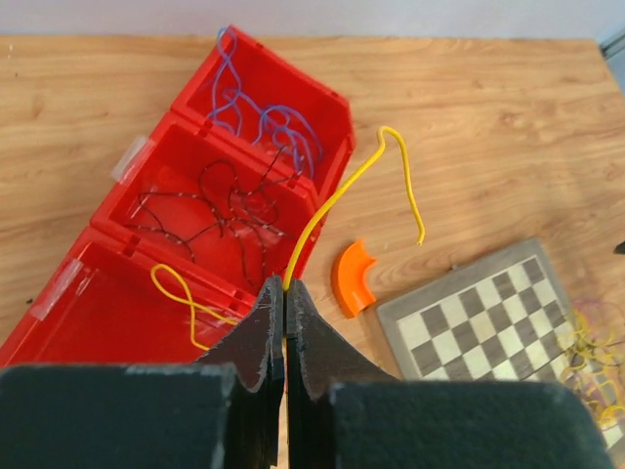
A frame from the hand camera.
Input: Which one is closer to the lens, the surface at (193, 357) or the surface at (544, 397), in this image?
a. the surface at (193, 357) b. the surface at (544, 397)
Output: b.
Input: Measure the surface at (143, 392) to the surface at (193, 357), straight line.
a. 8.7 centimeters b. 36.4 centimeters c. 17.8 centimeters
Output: b.
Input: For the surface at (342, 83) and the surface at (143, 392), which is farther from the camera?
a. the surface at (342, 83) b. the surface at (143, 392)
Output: a.
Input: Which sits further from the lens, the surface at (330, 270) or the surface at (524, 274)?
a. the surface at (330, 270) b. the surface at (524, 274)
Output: b.
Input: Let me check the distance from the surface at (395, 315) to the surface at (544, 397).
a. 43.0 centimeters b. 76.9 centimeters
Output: a.
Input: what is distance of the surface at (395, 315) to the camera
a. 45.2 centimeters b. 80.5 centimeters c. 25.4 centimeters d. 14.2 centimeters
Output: a.
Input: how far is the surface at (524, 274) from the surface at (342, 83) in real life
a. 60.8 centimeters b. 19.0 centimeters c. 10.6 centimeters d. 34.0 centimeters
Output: d.
